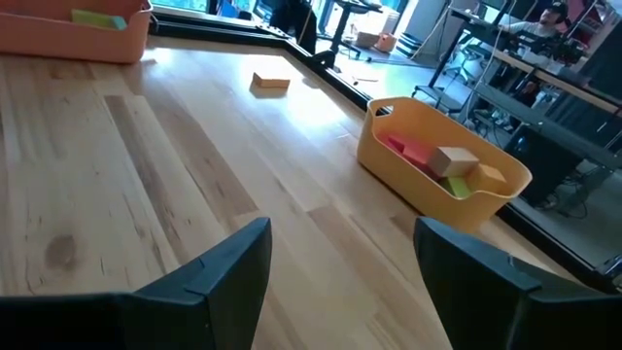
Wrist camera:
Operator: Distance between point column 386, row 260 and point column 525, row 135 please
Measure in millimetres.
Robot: Around 2806mm.
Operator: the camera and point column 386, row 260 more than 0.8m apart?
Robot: No
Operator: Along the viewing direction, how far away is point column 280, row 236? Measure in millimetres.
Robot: 292mm or so.
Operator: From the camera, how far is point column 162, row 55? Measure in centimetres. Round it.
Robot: Around 51cm.
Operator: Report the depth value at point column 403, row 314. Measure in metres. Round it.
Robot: I'd estimate 0.27m.
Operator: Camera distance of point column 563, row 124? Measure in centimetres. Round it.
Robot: Roughly 256cm from the viewpoint.
